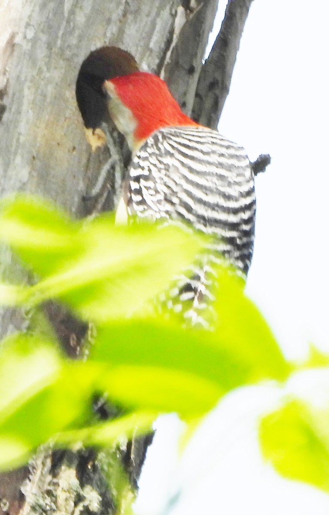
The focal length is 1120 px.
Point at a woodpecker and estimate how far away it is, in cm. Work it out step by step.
Pixel: (172, 168)
Edges: (100, 48), (244, 275)
Size in the image = √((244 - 100)² + (275 - 48)²) = 269 px
Actual size ≈ 15.5 cm
Distance from the camera = focal length × actual size / size in the image = 1120 × 15.5 / 269 = 64.5 cm
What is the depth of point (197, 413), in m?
0.31
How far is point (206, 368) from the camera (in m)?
0.31
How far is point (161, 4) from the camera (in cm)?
63.7
